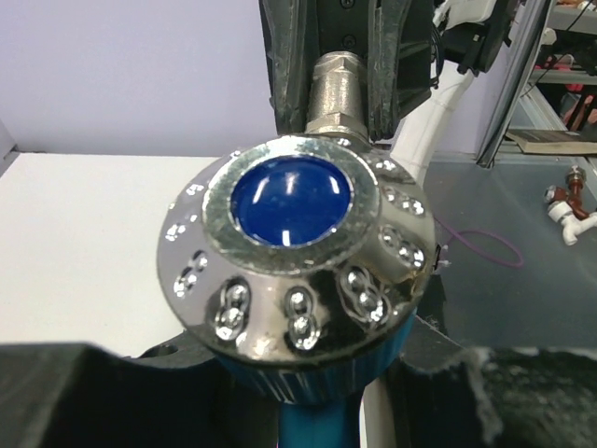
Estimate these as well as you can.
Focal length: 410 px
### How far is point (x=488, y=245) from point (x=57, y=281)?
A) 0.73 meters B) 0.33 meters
A

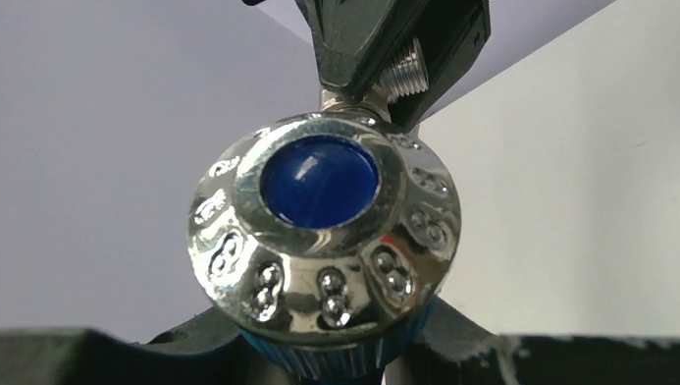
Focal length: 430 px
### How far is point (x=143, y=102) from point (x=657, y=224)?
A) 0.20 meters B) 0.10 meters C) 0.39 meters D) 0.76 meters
D

